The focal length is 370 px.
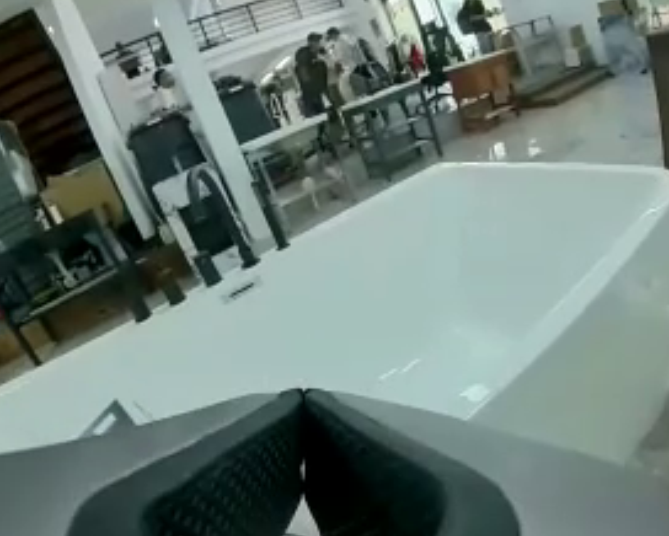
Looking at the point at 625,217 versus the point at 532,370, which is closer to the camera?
the point at 532,370

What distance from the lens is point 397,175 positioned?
3370 millimetres

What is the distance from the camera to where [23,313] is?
243.8cm

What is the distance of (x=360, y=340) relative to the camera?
3.485 ft

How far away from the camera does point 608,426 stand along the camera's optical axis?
21.65 inches

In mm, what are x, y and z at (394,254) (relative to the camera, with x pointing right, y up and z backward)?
(173, 37, -1066)

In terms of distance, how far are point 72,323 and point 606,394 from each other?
3.441 meters

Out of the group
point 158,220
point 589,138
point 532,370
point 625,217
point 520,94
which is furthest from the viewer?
point 520,94

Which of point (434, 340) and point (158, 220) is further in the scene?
point (158, 220)

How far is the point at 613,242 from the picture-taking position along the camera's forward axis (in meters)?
0.675

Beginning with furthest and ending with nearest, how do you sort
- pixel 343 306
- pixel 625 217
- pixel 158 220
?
pixel 158 220
pixel 343 306
pixel 625 217

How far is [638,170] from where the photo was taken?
605 millimetres

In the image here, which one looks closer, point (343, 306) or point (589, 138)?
point (343, 306)

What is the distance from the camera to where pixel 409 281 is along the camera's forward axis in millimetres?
1091

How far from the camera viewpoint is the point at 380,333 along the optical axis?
3.544ft

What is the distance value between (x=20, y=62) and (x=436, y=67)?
4.846 m

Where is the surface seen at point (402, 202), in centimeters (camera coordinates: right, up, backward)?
(19.6, 18.5, -105.4)

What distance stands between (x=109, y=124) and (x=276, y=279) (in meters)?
2.864

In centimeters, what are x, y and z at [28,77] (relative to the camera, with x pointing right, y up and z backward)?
(-306.1, 182.5, -272.8)

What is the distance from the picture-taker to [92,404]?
81.8cm

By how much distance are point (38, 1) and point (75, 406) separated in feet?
10.639

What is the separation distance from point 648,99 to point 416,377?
11.554ft

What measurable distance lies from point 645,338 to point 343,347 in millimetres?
720
